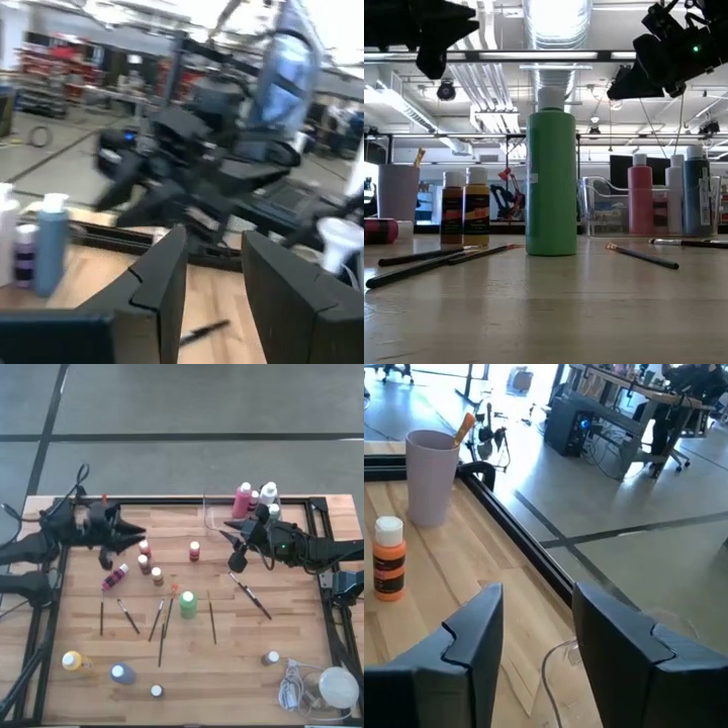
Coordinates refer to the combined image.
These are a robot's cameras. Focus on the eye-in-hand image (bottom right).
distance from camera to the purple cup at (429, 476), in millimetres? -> ~465 millimetres
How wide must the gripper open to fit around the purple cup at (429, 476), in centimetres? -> ~6.9 centimetres
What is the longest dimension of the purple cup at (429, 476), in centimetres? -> ~14.4 centimetres
